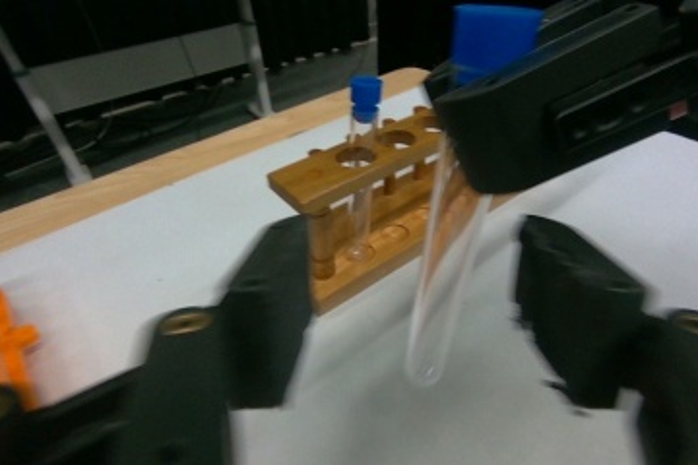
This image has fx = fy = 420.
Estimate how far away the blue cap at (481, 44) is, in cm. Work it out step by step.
Actual size: about 1.6 cm
Edges: (454, 43), (532, 47)
Apparent size = sqrt((532 - 454)^2 + (47 - 43)^2) = 78 px
Depth = focal length * actual size / apparent size = 420 * 1.6 / 78 = 8.6 cm
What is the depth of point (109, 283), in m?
0.279
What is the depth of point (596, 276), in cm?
7.3
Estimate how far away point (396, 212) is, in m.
0.307
